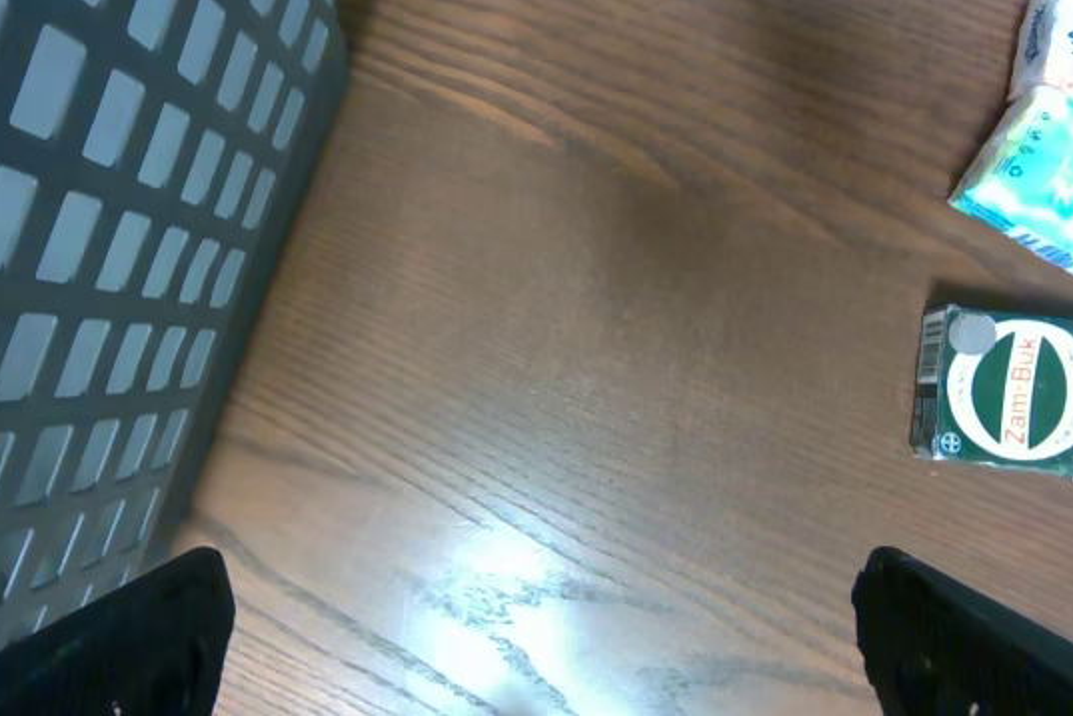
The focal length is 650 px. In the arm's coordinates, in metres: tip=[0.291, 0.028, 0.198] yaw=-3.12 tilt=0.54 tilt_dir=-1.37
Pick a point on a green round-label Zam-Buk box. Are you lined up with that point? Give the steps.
Green round-label Zam-Buk box: pixel (1014, 369)
Spot straight below the gripper: (580, 466)
Offset right in the image ≈ 0.174 m
Offset up in the image ≈ 0.044 m
Image right, in the arm's axes = (cos(yaw), sin(yaw)) = (cos(-3.12), sin(-3.12)) = (-1.000, -0.022)
Image up, in the arm's axes = (-sin(yaw), cos(yaw)) = (0.022, -1.000)
Move = offset right * image right + offset up * image up = 0.174 * (-1.000, -0.022) + 0.044 * (0.022, -1.000) = (-0.173, -0.048) m
Goal = tip + move = (0.291, 0.028) + (-0.173, -0.048) = (0.118, -0.020) m
Length of the move = sqrt((-0.173)^2 + (-0.048)^2) = 0.180 m
Lined up (within 0.02 m)? 0.180 >= 0.02, so no
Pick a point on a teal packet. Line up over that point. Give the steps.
Teal packet: pixel (1066, 183)
Spot straight below the gripper: (580, 466)
Offset right in the image ≈ 0.194 m
Offset up in the image ≈ 0.118 m
Image right, in the arm's axes = (cos(yaw), sin(yaw)) = (cos(-3.12), sin(-3.12)) = (-1.000, -0.022)
Image up, in the arm's axes = (-sin(yaw), cos(yaw)) = (0.022, -1.000)
Move = offset right * image right + offset up * image up = 0.194 * (-1.000, -0.022) + 0.118 * (0.022, -1.000) = (-0.191, -0.122) m
Goal = tip + move = (0.291, 0.028) + (-0.191, -0.122) = (0.100, -0.094) m
Length of the move = sqrt((-0.191)^2 + (-0.122)^2) = 0.227 m
Lined up to begin with (within 0.02 m)? 0.227 >= 0.02, so no
